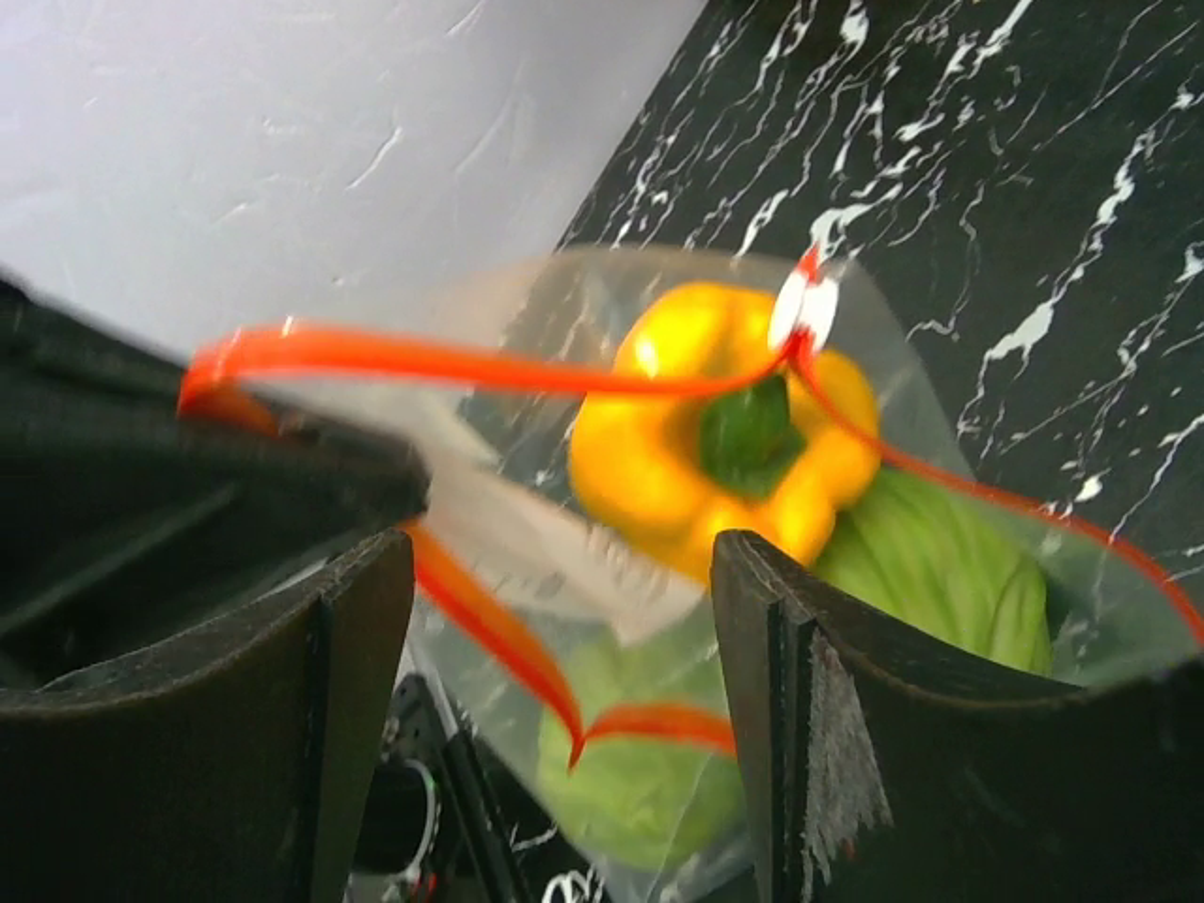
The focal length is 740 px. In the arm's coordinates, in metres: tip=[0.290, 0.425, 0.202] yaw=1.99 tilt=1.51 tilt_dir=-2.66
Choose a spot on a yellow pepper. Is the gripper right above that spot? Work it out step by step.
Yellow pepper: pixel (725, 443)
Going straight down, the gripper lands at: (960, 707)
Error right in the image ≈ 0.017 m, ignoring height (the point only appears left of the landing spot because of the viewpoint)
Error up in the image ≈ 0.032 m
Image right, in the arm's axes = (cos(yaw), sin(yaw)) = (cos(1.99), sin(1.99)) = (-0.407, 0.913)
Image up, in the arm's axes = (-sin(yaw), cos(yaw)) = (-0.913, -0.407)
Move = error right * image right + error up * image up = 0.017 * (-0.407, 0.913) + 0.032 * (-0.913, -0.407) = (-0.036, 0.002) m
Target = tip + move = (0.290, 0.425) + (-0.036, 0.002) = (0.254, 0.427) m
Distance to move = sqrt((-0.036)^2 + 0.002^2) = 0.036 m
Lined up (within 0.02 m)? 0.036 >= 0.02, so no
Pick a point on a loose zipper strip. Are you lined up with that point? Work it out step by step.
Loose zipper strip: pixel (435, 358)
Going straight down, the gripper lands at: (960, 707)
Error right in the image ≈ 0.009 m, ignoring height (the point only appears left of the landing spot because of the viewpoint)
Error up in the image ≈ 0.019 m
Image right, in the arm's axes = (cos(yaw), sin(yaw)) = (cos(1.99), sin(1.99)) = (-0.407, 0.913)
Image up, in the arm's axes = (-sin(yaw), cos(yaw)) = (-0.913, -0.407)
Move = error right * image right + error up * image up = 0.009 * (-0.407, 0.913) + 0.019 * (-0.913, -0.407) = (-0.021, 0.000) m
Target = tip + move = (0.290, 0.425) + (-0.021, 0.000) = (0.269, 0.425) m
Distance to move = sqrt((-0.021)^2 + 0.000^2) = 0.021 m
Lined up (within 0.02 m)? 0.021 >= 0.02, so no
